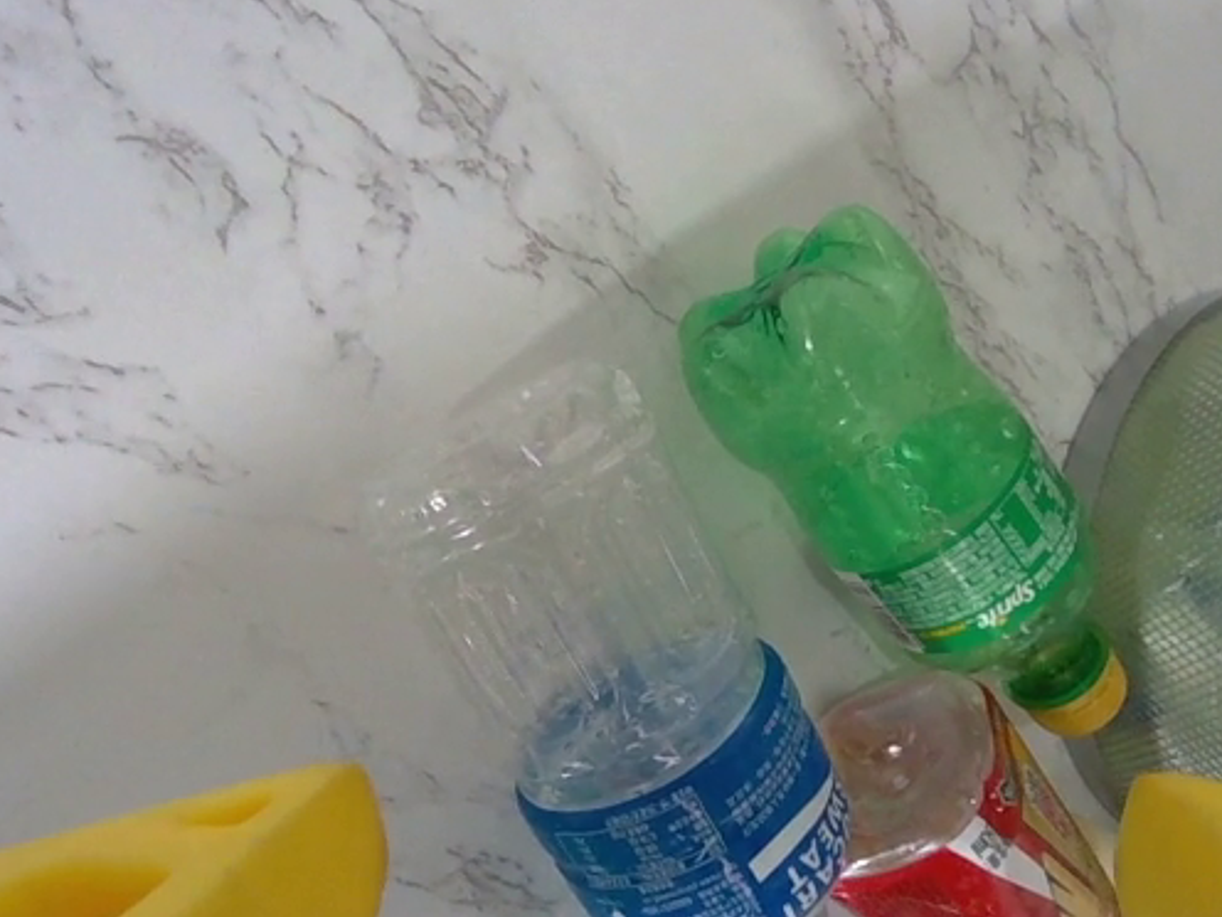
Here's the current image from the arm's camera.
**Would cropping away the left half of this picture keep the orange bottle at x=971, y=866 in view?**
Yes

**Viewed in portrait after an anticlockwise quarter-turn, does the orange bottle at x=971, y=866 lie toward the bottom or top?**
Top

